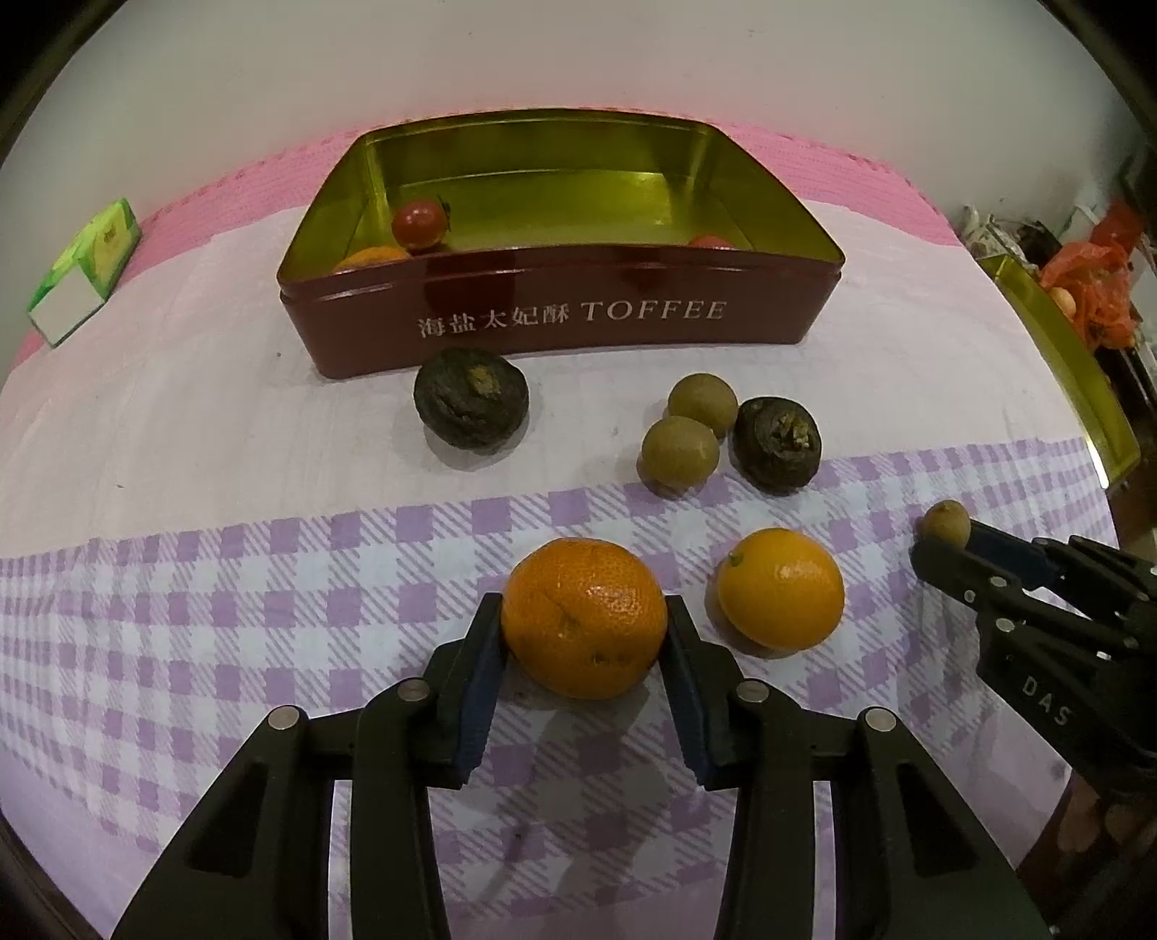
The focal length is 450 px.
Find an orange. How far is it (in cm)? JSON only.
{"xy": [584, 608], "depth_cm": 9.5}
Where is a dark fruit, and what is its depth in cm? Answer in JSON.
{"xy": [471, 396], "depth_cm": 13.1}
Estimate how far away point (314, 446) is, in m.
0.15
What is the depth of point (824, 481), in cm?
15.9
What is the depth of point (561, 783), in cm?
10.9
